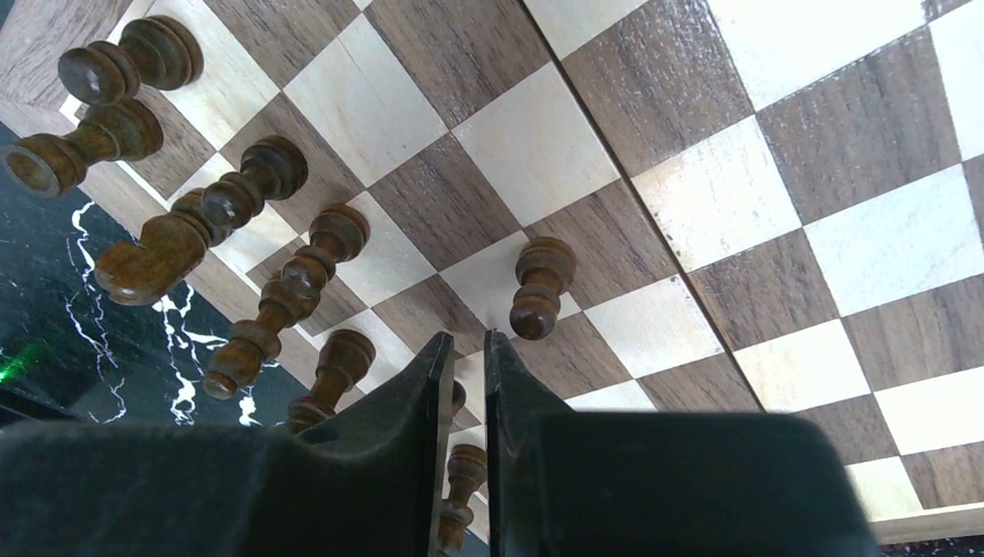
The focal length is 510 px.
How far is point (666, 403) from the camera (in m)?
0.160
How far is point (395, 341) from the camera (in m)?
0.166
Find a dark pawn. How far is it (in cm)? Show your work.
Location: (154, 58)
Edges: (59, 76), (198, 44)
Span in pixels = sqrt((198 - 59)**2 + (76 - 44)**2) = 143 px
True span ~ 2.9 cm
Depth = focal length * true span / span in pixels = 510 * 2.9 / 143 = 10.3 cm
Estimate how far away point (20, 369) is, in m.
0.280
